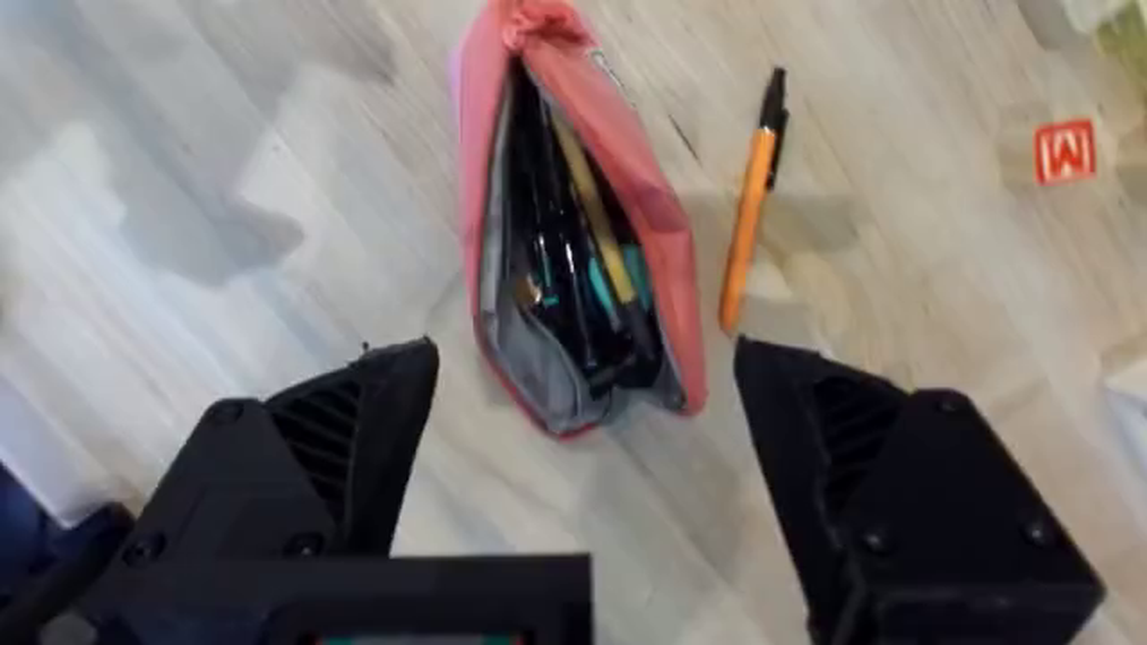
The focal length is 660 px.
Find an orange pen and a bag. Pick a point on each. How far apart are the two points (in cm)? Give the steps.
Orange pen: pixel (775, 115), depth ~ 35.2 cm
Bag: pixel (576, 224), depth ~ 34.3 cm
Offset in the image plane ~ 12.2 cm
Depth offset = 35.2 - 34.3 = 0.9 cm
Total distance = sqrt(offset in the image plane**2 + depth offset**2) = sqrt(12.2**2 + 0.9**2) = 12.2 cm
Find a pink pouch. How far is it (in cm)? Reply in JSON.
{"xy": [531, 29], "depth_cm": 26.9}
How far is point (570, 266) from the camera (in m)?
0.343
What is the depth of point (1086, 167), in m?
0.334
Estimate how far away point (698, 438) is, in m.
0.394
